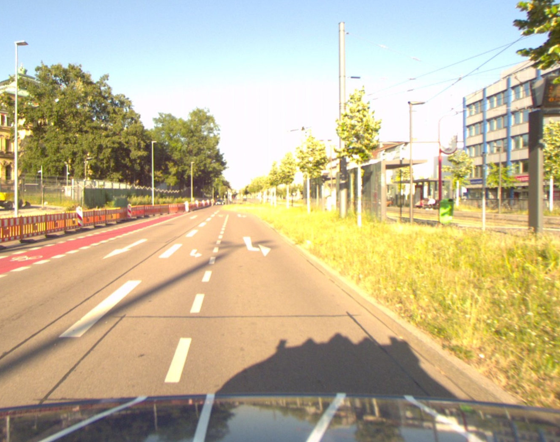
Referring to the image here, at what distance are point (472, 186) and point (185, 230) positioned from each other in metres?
58.1

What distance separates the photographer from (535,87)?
358 inches

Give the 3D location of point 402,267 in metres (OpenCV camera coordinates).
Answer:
(2.26, 0.90, 8.17)

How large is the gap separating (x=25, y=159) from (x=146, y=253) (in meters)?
62.6

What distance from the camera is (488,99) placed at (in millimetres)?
62934

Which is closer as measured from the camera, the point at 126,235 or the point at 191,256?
the point at 191,256

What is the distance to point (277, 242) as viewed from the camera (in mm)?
14119

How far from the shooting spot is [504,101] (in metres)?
59.9

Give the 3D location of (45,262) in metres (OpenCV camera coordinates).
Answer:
(-6.70, 1.19, 10.00)

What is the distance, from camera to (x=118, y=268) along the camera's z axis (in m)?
8.91

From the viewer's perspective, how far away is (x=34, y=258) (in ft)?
34.7

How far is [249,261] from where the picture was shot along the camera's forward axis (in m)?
10.1

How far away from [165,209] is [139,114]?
78.8ft

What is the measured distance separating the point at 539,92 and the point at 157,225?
787 inches

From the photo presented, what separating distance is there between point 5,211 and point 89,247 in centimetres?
2024

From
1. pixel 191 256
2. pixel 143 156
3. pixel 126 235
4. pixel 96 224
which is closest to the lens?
pixel 191 256

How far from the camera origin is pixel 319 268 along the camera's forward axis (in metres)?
8.52

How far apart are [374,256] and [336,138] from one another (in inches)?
300

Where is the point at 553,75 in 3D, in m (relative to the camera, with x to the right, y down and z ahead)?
(3.84, -2.12, 6.32)

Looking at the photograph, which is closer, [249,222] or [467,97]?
[249,222]

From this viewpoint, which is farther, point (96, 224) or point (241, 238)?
point (96, 224)

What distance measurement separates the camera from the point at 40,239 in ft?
51.6

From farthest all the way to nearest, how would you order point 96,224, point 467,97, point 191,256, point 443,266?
1. point 467,97
2. point 96,224
3. point 191,256
4. point 443,266
